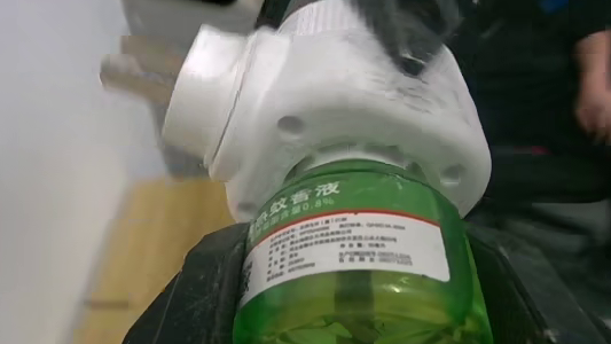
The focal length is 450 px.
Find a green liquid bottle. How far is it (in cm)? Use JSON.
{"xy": [361, 315], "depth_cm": 6.2}
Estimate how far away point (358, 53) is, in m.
0.092
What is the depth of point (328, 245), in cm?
6.7
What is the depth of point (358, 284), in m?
0.062
